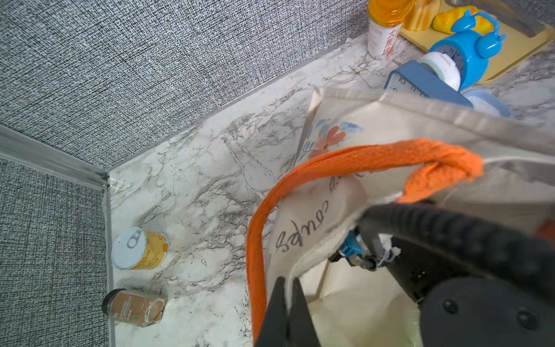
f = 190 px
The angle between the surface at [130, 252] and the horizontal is 2°.
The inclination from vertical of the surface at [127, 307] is 86°.
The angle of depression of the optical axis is 64°.
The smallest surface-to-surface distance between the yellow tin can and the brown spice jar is 1.3 inches.
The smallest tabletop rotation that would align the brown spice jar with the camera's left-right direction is 9°.
